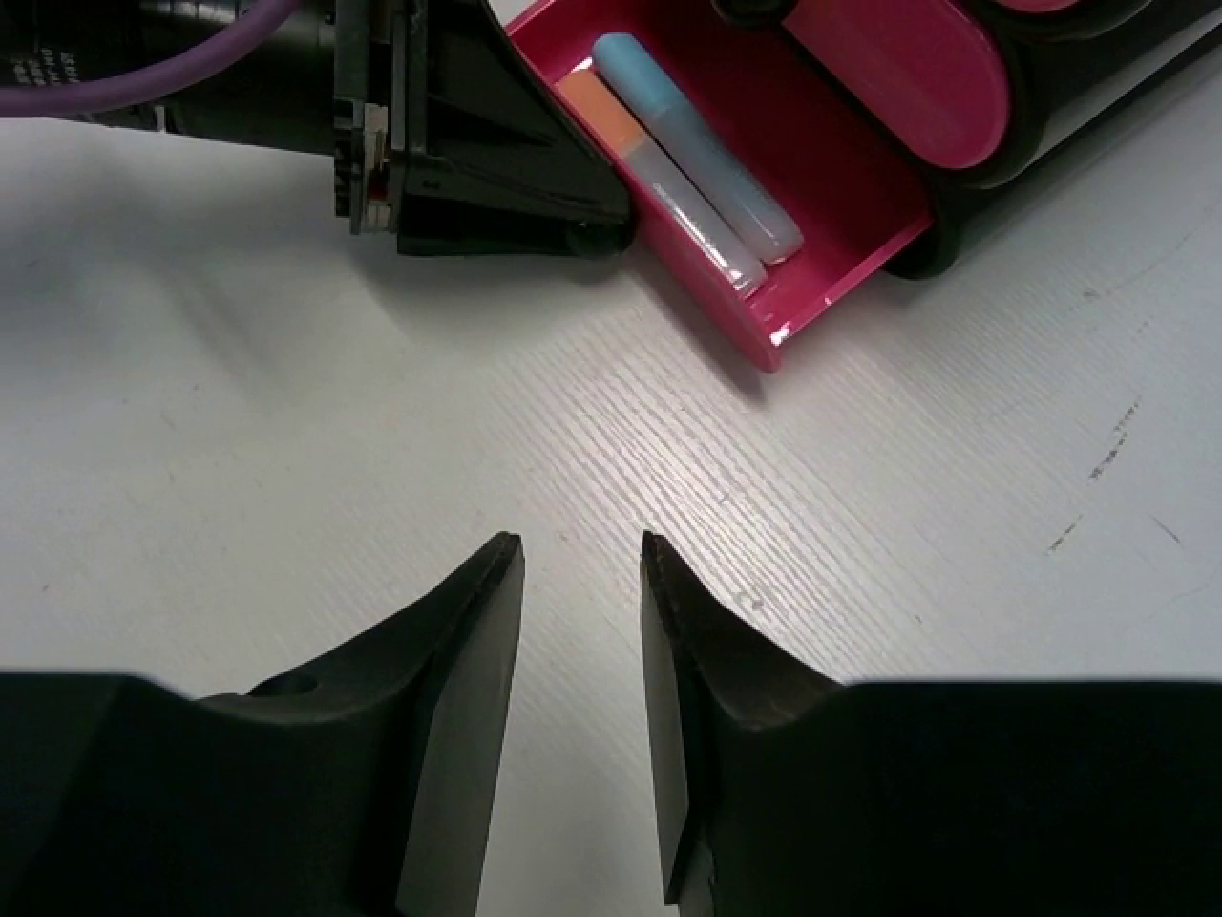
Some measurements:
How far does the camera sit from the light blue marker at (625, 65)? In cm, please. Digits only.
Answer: 29.4
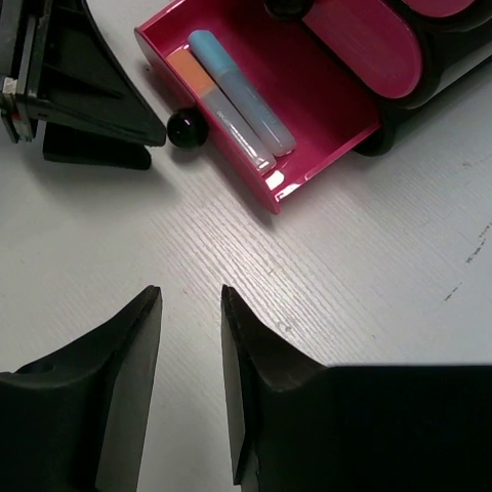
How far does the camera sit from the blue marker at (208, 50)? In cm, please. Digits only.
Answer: 29.7
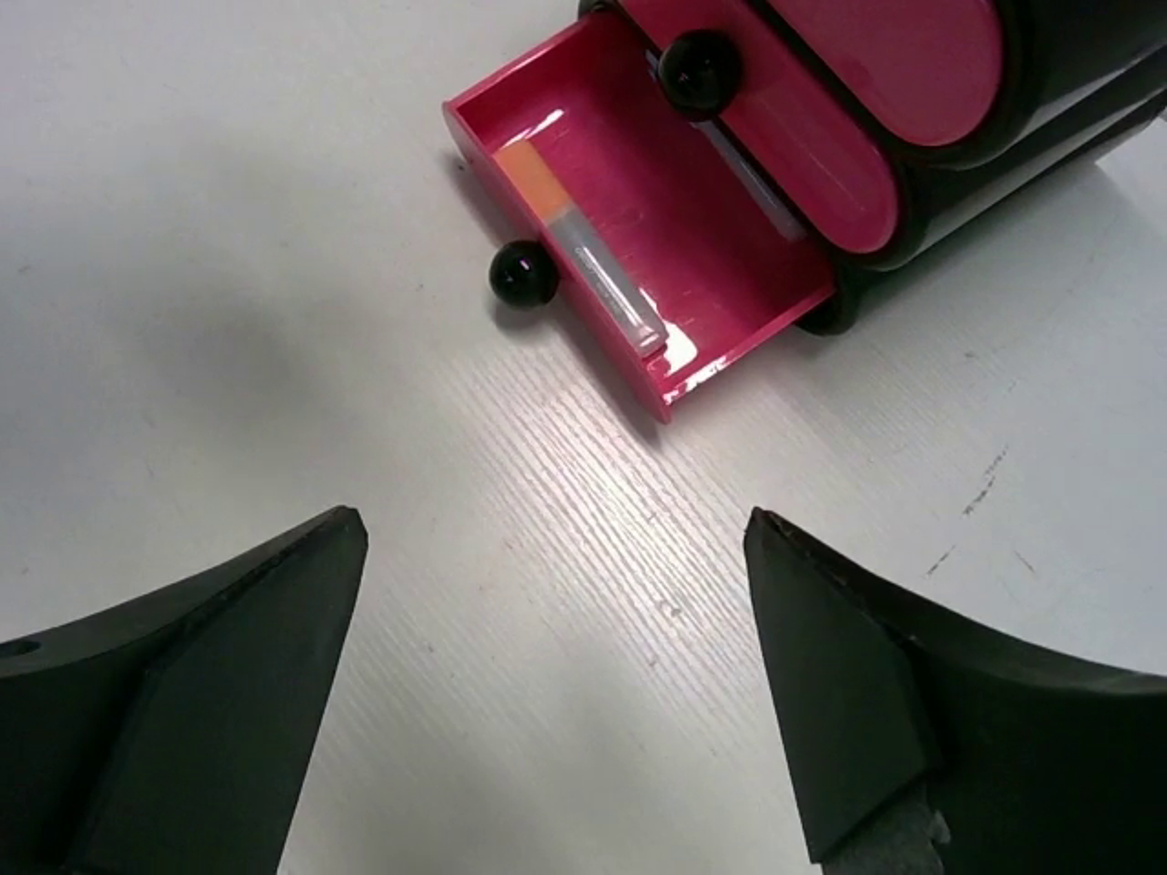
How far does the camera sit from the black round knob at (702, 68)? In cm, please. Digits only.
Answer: 25.0
